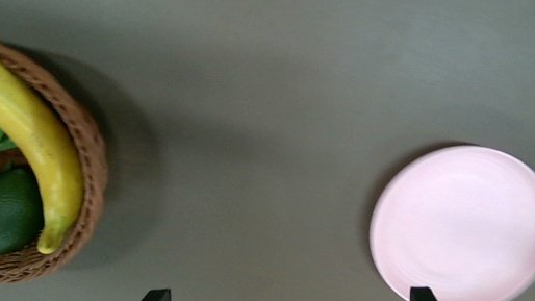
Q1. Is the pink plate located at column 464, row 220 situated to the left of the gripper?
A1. no

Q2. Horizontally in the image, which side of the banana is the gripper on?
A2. right

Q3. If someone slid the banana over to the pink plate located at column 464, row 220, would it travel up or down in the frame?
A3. down

